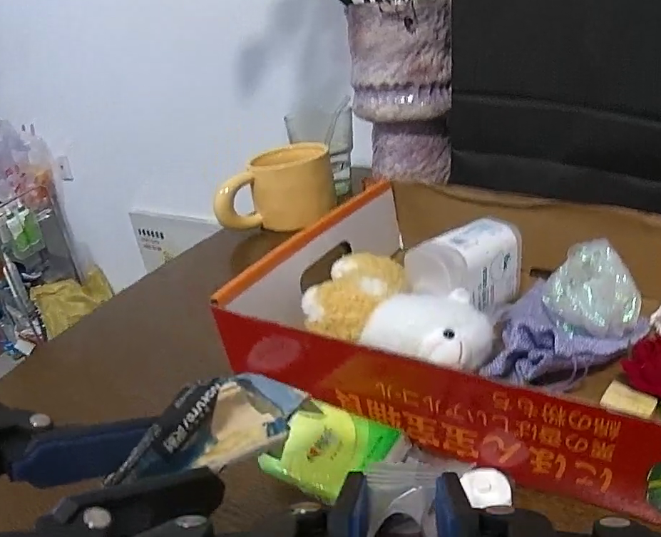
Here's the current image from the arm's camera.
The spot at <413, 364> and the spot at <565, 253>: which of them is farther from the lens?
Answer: spot at <565, 253>
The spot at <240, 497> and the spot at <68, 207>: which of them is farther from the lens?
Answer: spot at <68, 207>
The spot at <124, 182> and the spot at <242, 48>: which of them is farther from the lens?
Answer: spot at <124, 182>
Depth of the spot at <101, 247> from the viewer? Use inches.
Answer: 62.8
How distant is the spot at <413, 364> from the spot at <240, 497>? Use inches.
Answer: 4.8
